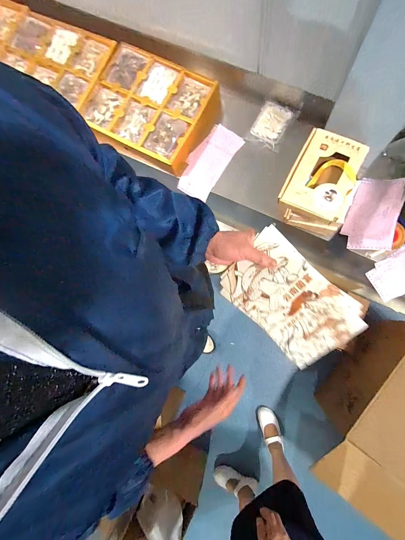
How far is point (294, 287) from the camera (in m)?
0.368
